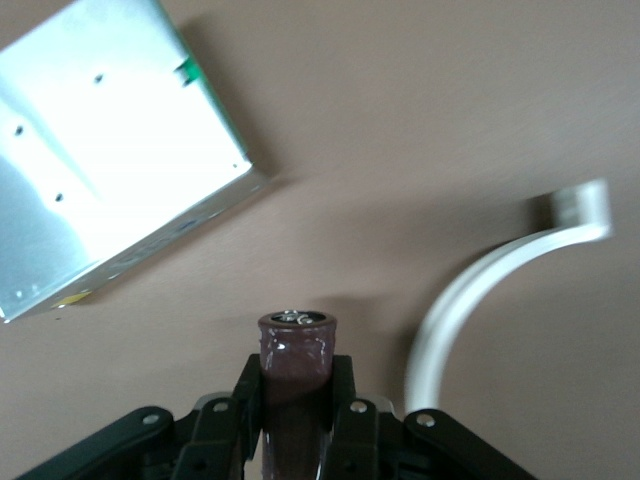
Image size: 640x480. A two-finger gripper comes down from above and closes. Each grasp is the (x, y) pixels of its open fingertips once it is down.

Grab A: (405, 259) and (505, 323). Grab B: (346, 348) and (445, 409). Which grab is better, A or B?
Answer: A

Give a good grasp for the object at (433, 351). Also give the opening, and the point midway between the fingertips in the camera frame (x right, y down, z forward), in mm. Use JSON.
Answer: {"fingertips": [[441, 260], [488, 302]], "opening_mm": 30, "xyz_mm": [68, 18, 185]}

